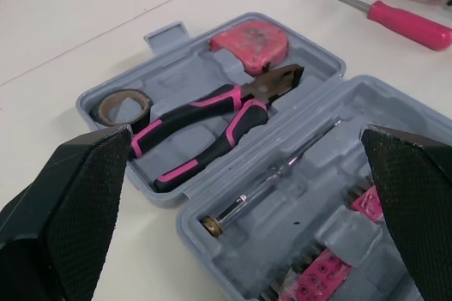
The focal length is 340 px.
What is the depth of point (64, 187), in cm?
6.3
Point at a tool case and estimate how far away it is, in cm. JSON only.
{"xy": [304, 211], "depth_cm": 20.7}
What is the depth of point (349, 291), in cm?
17.6
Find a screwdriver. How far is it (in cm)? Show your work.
Position in the image: (433, 35)
Edge pixels: (376, 22), (384, 3)
Span in the image = √((384 - 376)² + (22 - 3)²) = 21 px
True span ≈ 2.1 cm
Distance from the camera = focal length · true span / span in the image = 340 · 2.1 / 21 = 34.0 cm
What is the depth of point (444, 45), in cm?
32.3
